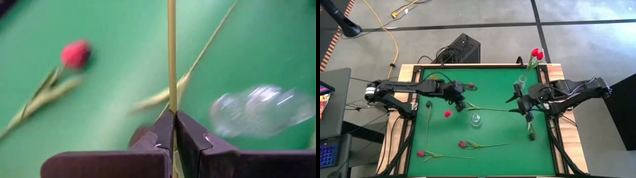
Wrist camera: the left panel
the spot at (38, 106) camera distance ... 22.7cm
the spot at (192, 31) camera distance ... 29.8cm
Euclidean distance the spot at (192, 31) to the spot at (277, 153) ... 29.3cm
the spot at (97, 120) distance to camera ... 24.3cm
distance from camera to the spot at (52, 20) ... 27.1cm
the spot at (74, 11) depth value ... 28.0cm
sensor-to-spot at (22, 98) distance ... 23.7cm
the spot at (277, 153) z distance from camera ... 3.5cm
